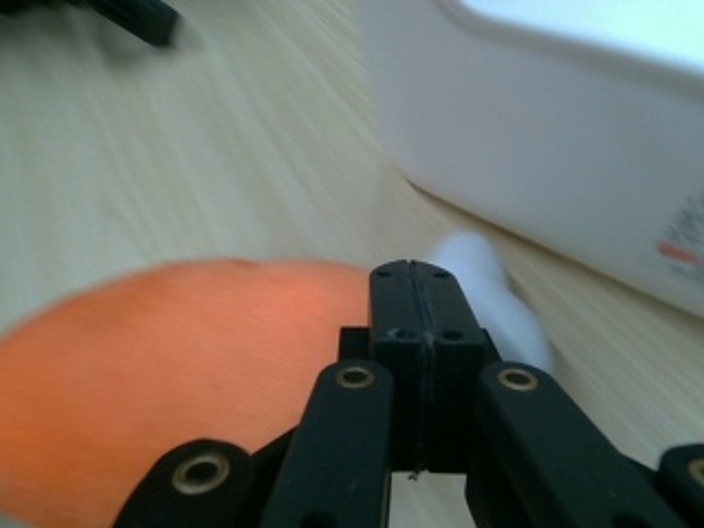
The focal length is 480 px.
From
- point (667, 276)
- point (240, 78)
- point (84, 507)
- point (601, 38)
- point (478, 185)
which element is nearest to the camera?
point (601, 38)

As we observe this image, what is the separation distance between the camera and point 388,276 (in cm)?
10.3

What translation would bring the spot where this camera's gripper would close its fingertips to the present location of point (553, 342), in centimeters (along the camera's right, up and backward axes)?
(5.5, -1.9, -4.3)

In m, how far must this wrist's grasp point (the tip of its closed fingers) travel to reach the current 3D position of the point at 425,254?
0.071

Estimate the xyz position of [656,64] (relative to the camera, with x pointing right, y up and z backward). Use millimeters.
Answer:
(58, 38, -90)

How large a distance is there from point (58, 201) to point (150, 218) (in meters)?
0.052

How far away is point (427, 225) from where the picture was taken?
0.612 feet

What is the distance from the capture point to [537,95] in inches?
4.45

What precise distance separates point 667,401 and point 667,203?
2.55 inches

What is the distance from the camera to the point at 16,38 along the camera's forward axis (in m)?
0.309

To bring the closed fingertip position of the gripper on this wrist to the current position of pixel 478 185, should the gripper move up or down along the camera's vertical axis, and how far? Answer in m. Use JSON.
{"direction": "up", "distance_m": 0.032}

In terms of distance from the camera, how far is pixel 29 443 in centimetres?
12.5

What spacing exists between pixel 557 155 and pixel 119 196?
0.612 feet

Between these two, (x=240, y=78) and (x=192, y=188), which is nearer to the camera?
(x=192, y=188)

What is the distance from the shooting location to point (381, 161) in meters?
0.207

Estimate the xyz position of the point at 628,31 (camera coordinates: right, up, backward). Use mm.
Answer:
(54, 45, -92)

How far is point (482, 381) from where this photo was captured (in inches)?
2.73

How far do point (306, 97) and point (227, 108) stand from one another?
0.041 meters

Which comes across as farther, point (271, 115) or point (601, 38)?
point (271, 115)

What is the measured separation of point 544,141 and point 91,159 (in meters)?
0.212

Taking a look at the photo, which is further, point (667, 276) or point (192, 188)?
point (192, 188)

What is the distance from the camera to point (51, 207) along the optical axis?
223 millimetres

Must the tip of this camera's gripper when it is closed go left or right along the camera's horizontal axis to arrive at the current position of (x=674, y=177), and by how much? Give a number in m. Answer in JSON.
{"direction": "right", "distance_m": 0.063}

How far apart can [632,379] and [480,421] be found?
104mm

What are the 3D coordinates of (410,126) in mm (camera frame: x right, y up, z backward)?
(19, 45, -155)

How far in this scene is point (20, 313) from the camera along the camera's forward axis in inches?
7.63

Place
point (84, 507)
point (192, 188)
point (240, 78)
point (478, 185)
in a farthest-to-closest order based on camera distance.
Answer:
point (240, 78) > point (192, 188) > point (478, 185) > point (84, 507)
